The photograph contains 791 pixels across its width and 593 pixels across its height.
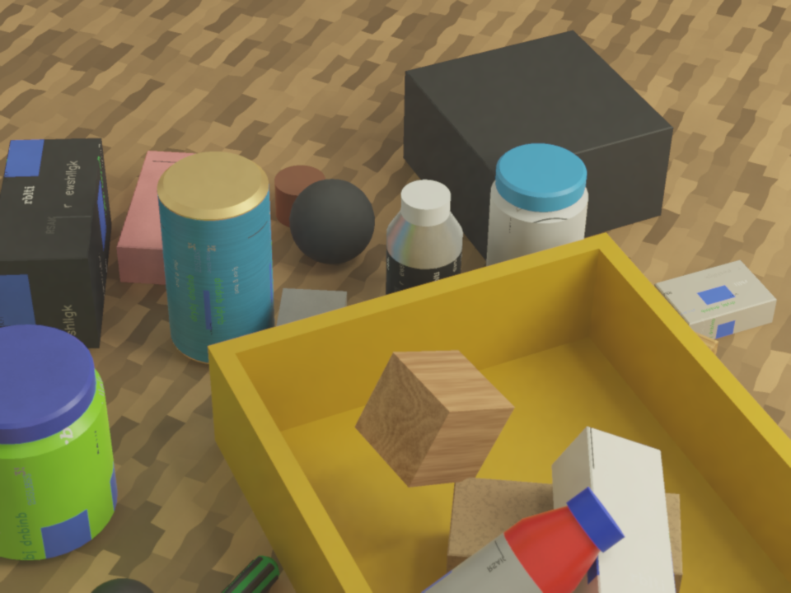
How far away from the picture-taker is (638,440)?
1021mm

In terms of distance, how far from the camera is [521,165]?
106.9 cm

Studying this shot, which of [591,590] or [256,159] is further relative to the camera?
[256,159]

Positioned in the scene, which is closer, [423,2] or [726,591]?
[726,591]

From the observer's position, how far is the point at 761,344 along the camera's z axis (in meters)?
1.093

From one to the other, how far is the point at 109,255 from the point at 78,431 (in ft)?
0.886

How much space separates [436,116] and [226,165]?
194mm

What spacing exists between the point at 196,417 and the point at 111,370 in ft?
0.228

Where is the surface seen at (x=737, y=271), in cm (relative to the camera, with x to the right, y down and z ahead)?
(22.3, -1.6, 111.6)

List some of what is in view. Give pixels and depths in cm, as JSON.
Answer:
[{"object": "ball", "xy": [332, 221], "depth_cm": 111.0}, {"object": "box", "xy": [720, 300], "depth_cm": 109.4}]

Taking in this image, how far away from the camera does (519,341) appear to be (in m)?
1.066

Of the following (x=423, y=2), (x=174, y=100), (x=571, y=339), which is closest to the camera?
(x=571, y=339)

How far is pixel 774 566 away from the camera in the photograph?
94.8 centimetres

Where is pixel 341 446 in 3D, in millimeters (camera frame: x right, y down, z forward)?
(-32, 89, 1014)

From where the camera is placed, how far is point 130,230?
1.124 meters

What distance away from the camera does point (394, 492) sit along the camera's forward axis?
986 millimetres

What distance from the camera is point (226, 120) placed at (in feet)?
4.187

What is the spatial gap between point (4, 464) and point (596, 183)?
17.82 inches
